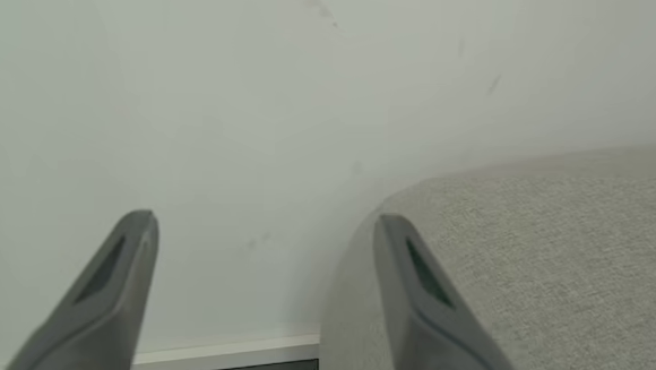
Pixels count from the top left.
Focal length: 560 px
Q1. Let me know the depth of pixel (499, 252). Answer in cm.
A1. Roughly 29.7 centimetres.

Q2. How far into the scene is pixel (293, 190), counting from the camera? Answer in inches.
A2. Roughly 20.5 inches.

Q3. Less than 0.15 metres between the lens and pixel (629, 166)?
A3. Nope.

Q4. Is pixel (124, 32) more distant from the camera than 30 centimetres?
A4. Yep.

